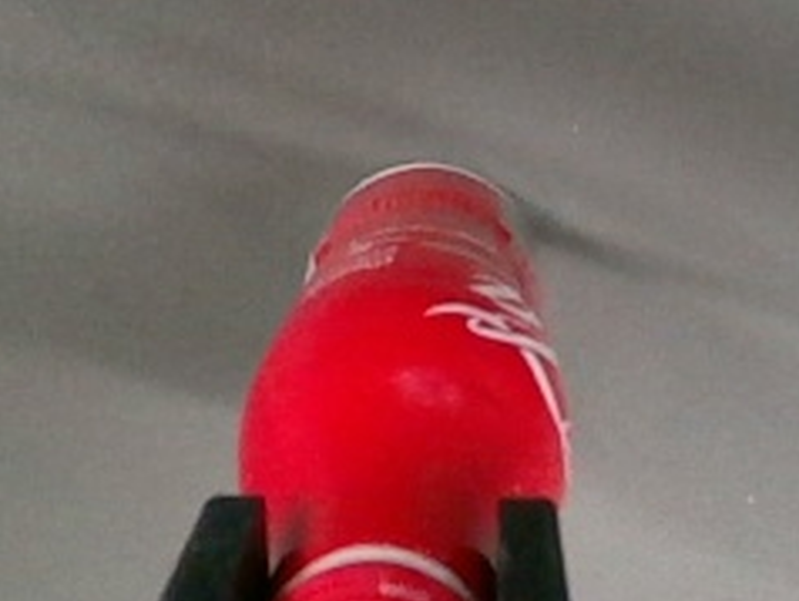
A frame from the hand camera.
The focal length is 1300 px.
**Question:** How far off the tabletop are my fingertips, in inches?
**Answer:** The tips are 5.8 inches up.

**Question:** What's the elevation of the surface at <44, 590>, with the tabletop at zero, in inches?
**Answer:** Its height is 0.0 inches.

